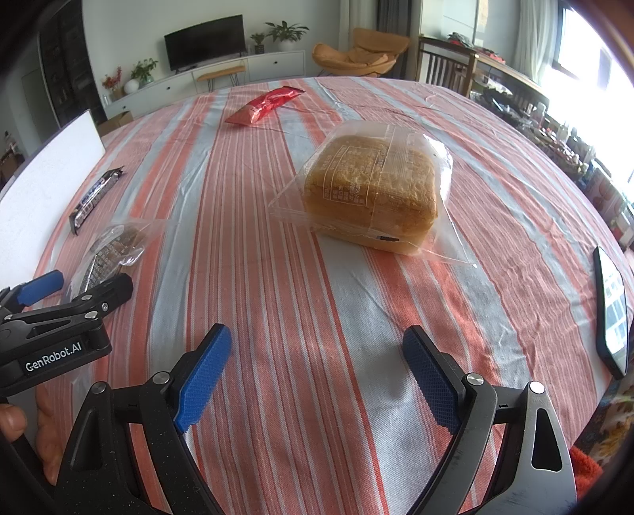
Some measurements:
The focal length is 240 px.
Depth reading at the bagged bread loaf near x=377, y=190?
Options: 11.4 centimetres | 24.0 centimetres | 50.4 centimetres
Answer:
11.4 centimetres
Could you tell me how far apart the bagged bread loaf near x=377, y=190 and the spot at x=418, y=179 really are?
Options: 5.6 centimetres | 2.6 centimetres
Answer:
2.6 centimetres
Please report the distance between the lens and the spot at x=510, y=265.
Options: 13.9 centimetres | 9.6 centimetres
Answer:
13.9 centimetres
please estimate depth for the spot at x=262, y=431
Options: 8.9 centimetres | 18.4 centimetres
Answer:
8.9 centimetres
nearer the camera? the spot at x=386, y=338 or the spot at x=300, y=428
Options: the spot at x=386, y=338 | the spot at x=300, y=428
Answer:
the spot at x=300, y=428
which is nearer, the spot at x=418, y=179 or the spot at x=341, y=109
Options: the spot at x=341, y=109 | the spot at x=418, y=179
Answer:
the spot at x=418, y=179
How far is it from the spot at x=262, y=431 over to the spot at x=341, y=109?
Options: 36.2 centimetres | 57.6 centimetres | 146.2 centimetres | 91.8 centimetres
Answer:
36.2 centimetres
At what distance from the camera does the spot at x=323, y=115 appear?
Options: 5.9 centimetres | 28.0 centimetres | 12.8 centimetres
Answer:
28.0 centimetres
